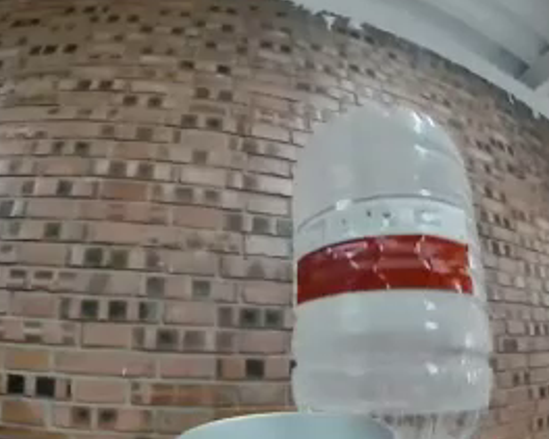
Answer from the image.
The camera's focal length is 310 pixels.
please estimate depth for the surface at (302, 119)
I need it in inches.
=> 38.9in.
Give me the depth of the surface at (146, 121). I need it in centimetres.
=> 85.1cm.
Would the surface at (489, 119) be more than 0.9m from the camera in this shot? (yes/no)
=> Yes.
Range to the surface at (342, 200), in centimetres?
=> 33.2cm.
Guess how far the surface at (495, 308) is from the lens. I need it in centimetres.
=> 90.0cm.
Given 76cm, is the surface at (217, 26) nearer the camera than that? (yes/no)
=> No.
